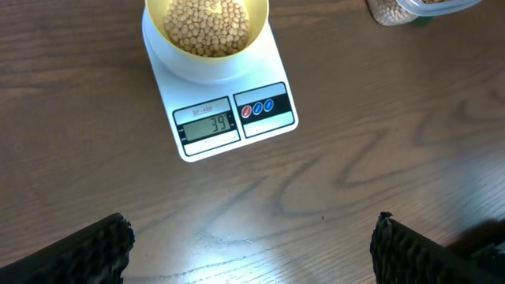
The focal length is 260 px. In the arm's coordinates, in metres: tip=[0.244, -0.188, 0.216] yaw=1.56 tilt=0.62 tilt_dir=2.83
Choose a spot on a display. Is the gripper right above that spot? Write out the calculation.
Display: at (199, 129)
Going straight down, the gripper lands at: (214, 193)
Offset right in the picture ~ -0.022 m
Offset up in the picture ~ 0.075 m
Picture right, in the arm's axes = (cos(yaw), sin(yaw)) = (cos(1.56), sin(1.56)) = (0.011, 1.000)
Picture up, in the arm's axes = (-sin(yaw), cos(yaw)) = (-1.000, 0.011)
Move = offset right * picture right + offset up * picture up = -0.022 * (0.011, 1.000) + 0.075 * (-1.000, 0.011) = (-0.075, -0.021) m
Target = tip + move = (0.244, -0.188) + (-0.075, -0.021) = (0.169, -0.209) m
Length of the move = sqrt((-0.075)**2 + (-0.021)**2) = 0.078 m
Lined up (within 0.02 m)? 0.078 >= 0.02, so no
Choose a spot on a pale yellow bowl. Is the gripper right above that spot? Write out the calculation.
Pale yellow bowl: at (256, 22)
Going straight down, the gripper lands at: (214, 193)
Offset right in the picture ~ 0.035 m
Offset up in the picture ~ 0.188 m
Picture right, in the arm's axes = (cos(yaw), sin(yaw)) = (cos(1.56), sin(1.56)) = (0.011, 1.000)
Picture up, in the arm's axes = (-sin(yaw), cos(yaw)) = (-1.000, 0.011)
Move = offset right * picture right + offset up * picture up = 0.035 * (0.011, 1.000) + 0.188 * (-1.000, 0.011) = (-0.188, 0.037) m
Target = tip + move = (0.244, -0.188) + (-0.188, 0.037) = (0.056, -0.151) m
Length of the move = sqrt((-0.188)**2 + 0.037**2) = 0.192 m
Lined up (within 0.02 m)? 0.192 >= 0.02, so no
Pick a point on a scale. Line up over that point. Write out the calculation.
Scale: at (230, 113)
Going straight down, the gripper lands at: (214, 193)
Offset right in the picture ~ 0.015 m
Offset up in the picture ~ 0.096 m
Picture right, in the arm's axes = (cos(yaw), sin(yaw)) = (cos(1.56), sin(1.56)) = (0.011, 1.000)
Picture up, in the arm's axes = (-sin(yaw), cos(yaw)) = (-1.000, 0.011)
Move = offset right * picture right + offset up * picture up = 0.015 * (0.011, 1.000) + 0.096 * (-1.000, 0.011) = (-0.096, 0.016) m
Target = tip + move = (0.244, -0.188) + (-0.096, 0.016) = (0.148, -0.172) m
Length of the move = sqrt((-0.096)**2 + 0.016**2) = 0.097 m
Lined up before the move (within 0.02 m)? 0.097 >= 0.02, so no
